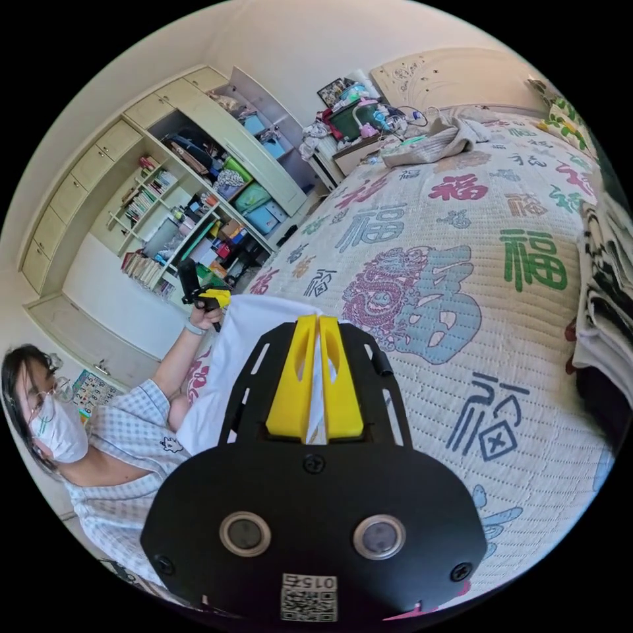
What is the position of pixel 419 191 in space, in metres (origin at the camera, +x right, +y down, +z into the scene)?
(0.214, -0.270, 0.294)

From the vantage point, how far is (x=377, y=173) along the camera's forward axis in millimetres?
492

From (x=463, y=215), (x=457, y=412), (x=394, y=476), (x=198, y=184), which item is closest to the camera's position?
(x=394, y=476)

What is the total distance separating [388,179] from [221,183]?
182.7 centimetres

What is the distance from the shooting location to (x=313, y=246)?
16.55 inches

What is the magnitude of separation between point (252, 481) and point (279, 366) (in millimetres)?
50

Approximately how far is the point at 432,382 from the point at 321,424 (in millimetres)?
128

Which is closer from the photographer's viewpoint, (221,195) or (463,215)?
(463,215)

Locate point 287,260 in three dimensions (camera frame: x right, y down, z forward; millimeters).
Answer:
(-76, -164, 481)

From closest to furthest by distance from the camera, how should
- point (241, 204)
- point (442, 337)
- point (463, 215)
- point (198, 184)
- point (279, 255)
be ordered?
point (442, 337)
point (463, 215)
point (279, 255)
point (198, 184)
point (241, 204)

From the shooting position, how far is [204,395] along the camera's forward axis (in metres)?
0.344

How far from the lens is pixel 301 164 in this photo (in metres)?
1.896

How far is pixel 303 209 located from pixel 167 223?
5.188 ft

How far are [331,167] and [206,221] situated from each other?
1.313 m

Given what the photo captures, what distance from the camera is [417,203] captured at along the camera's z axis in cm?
27.8

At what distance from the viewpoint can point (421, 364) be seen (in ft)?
0.502

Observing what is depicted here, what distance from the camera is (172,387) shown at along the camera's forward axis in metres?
0.422

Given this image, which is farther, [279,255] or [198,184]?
[198,184]

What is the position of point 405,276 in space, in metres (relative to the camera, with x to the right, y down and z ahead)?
(0.113, -0.056, 0.213)

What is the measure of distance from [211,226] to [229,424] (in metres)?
2.080

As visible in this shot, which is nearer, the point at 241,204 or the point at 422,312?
the point at 422,312

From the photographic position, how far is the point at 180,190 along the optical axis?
1.478m

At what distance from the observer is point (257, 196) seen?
1.671 metres
